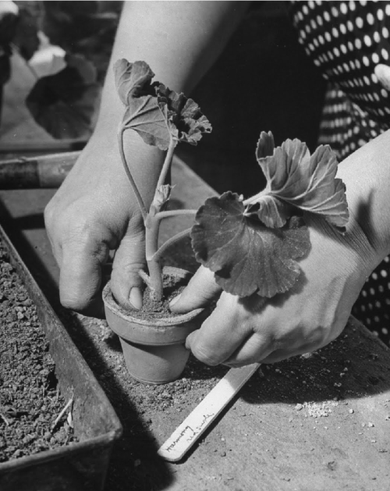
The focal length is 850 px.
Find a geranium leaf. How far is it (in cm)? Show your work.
Pixel: (247, 248)
Edge pixels: (196, 223), (299, 273)
Apparent span = sqrt((299 - 196)^2 + (273 - 223)^2) = 114 px
Physical span ≈ 6.9 cm
Distance = focal length * physical span / apparent span = 850 * 6.9 / 114 = 51.4 cm
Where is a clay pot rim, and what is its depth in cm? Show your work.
Pixel: (144, 321)
Edge pixels: (103, 300), (189, 320)
Apparent span = sqrt((189 - 103)^2 + (320 - 300)^2) = 88 px
Physical span ≈ 5.9 cm
Distance = focal length * physical span / apparent span = 850 * 5.9 / 88 = 57.0 cm
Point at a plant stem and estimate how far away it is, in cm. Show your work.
Pixel: (155, 229)
Edge pixels: (152, 297), (171, 137)
Apparent span = sqrt((171 - 152)^2 + (297 - 137)^2) = 161 px
Physical span ≈ 10.9 cm
Distance = focal length * physical span / apparent span = 850 * 10.9 / 161 = 57.5 cm
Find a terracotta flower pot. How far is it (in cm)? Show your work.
Pixel: (153, 339)
Edge pixels: (109, 284), (175, 379)
Apparent span = sqrt((175 - 109)^2 + (379 - 284)^2) = 116 px
Physical span ≈ 7.9 cm
Distance = focal length * physical span / apparent span = 850 * 7.9 / 116 = 57.9 cm
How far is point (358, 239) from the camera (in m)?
0.54
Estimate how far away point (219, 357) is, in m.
0.56
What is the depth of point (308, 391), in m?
0.61
